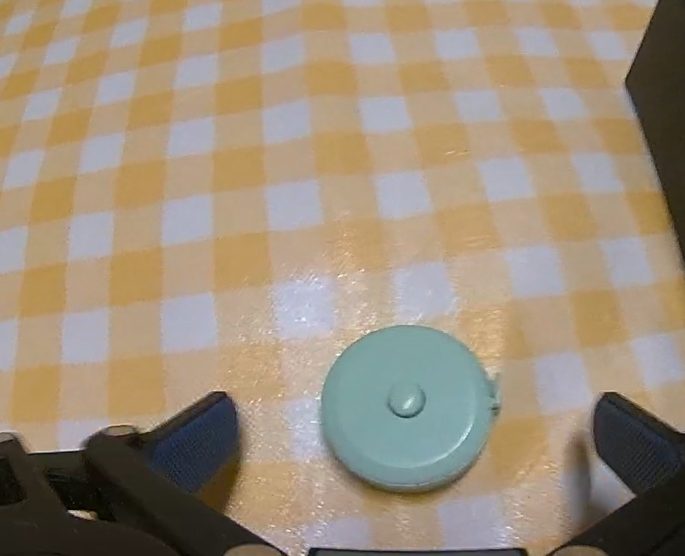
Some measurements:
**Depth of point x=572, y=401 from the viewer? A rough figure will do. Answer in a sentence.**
Along the camera's viewing axis, point x=572, y=401 is 16 centimetres out.

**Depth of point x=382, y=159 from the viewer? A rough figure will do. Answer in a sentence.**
Along the camera's viewing axis, point x=382, y=159 is 20 centimetres out.

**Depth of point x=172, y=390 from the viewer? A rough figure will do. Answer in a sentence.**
Along the camera's viewing axis, point x=172, y=390 is 17 centimetres out.

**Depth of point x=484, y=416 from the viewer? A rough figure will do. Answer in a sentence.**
Along the camera's viewing axis, point x=484, y=416 is 15 centimetres out.

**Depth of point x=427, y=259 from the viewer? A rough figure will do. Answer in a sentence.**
Along the camera's viewing axis, point x=427, y=259 is 19 centimetres out.

